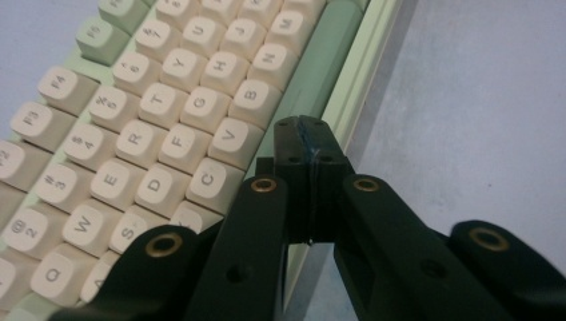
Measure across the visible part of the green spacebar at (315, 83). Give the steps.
True size ≈ 1.6 cm
Edge pixels: (294, 74), (329, 90)
Size in pixels = √((329 - 294)² + (90 - 74)²) = 38 px
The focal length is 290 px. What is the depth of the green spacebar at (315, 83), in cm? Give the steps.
Distance = focal length × true size / size in pixels = 290 × 1.6 / 38 = 12.2 cm
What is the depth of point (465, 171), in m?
0.12
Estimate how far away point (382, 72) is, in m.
0.14
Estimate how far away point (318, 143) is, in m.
0.09
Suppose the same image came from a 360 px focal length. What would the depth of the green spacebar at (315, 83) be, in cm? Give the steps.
Distance = focal length × true size / size in pixels = 360 × 1.6 / 38 = 15.2 cm
